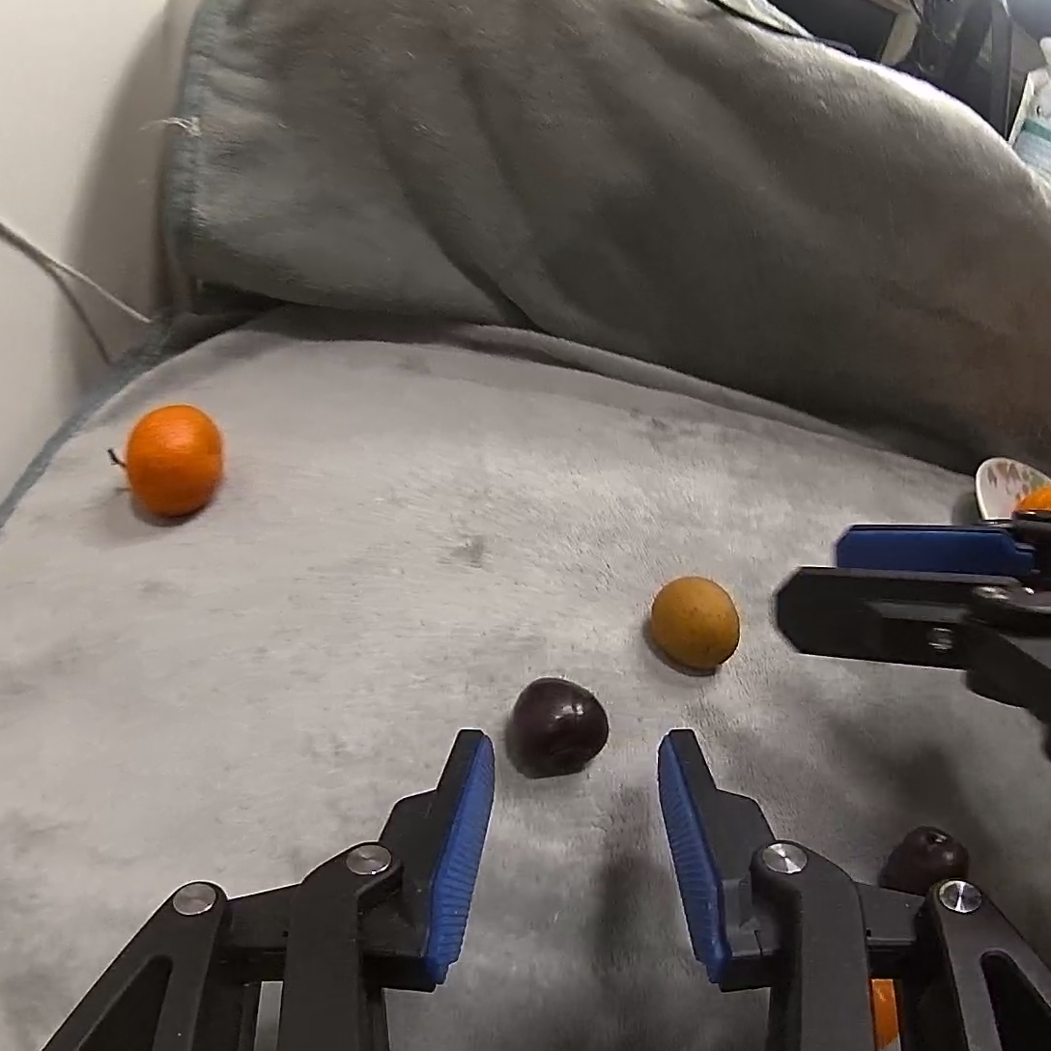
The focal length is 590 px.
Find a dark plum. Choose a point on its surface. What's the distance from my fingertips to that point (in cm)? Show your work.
Where the fingertips would meet: pixel (574, 747), depth ≈ 13.1 cm
Dark plum: pixel (558, 725), depth ≈ 13.5 cm
Ahead = object depth - fingertip depth = 13.5 - 13.1 = 0.4 cm
Right of the fingertips ≈ -0.4 cm
Down from the fingertips ≈ -0.4 cm
Distance = √(ahead² + right² + down²) = √(0.4² + (-0.4)² + (-0.4)²) = 0.7 cm
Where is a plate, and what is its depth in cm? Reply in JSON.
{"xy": [1002, 488], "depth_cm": 26.4}
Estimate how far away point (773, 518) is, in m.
0.226
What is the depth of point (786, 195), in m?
0.201
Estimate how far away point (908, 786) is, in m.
0.158
